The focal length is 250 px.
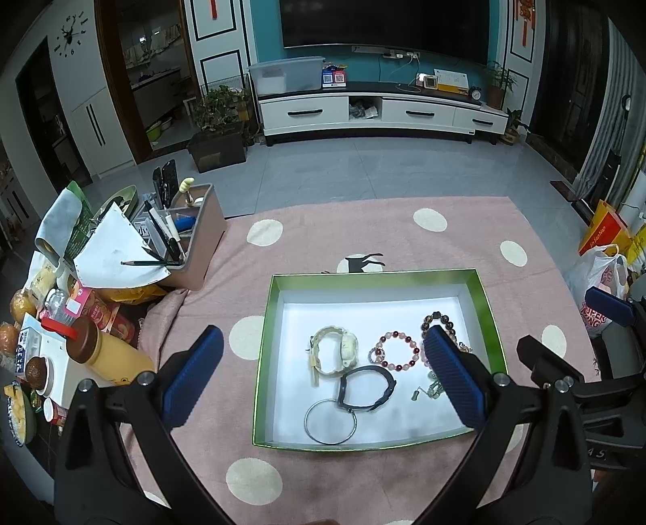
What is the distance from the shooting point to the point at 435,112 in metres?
1.475

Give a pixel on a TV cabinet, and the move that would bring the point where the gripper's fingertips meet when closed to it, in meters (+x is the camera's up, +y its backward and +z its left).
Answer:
(379, 113), offset (1.049, -1.398, -0.404)

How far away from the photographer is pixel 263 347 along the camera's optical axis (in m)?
0.247

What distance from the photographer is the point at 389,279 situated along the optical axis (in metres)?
0.305

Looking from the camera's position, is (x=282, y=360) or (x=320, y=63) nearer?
(x=282, y=360)

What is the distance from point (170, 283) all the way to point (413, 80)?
6.923 feet

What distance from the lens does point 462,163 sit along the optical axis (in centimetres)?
145.7

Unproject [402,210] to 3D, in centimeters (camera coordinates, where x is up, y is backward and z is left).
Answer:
(9.3, -47.8, -16.1)

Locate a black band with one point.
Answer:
(365, 388)

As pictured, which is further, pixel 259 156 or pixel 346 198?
pixel 259 156

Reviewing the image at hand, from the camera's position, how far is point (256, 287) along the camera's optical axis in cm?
38.1

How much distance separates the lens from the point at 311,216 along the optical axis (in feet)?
1.560

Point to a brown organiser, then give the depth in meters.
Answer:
(194, 238), 0.358 meters

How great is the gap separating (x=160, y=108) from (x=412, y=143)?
115.88 inches

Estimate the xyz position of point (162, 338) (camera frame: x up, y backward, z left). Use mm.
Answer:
(-126, -308, 247)

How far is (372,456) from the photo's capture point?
21.6 cm

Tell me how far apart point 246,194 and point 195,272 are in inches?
40.47

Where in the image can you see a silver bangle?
(330, 422)

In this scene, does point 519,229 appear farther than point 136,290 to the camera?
Yes

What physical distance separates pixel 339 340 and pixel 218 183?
139.6 centimetres

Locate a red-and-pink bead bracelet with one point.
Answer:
(397, 349)

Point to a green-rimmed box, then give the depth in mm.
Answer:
(266, 323), 267 mm

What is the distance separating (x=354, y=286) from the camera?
0.319 m
